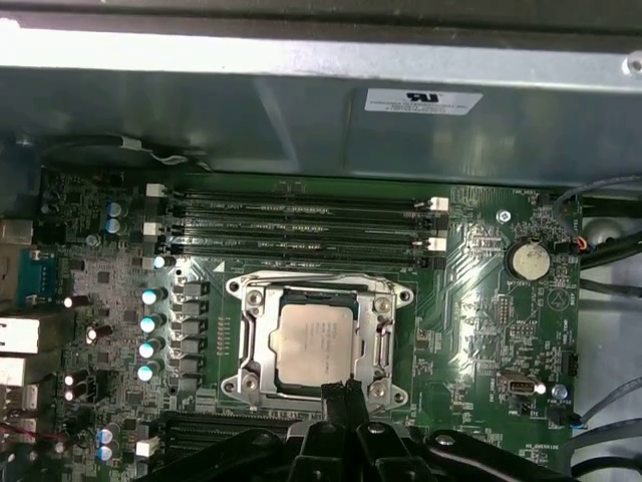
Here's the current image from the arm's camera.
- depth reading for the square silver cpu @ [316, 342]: 21.1 centimeters
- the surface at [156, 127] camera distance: 15.3 centimeters
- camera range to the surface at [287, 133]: 14.8 centimeters
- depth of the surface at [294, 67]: 7.2 centimeters
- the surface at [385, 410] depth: 21.6 centimeters
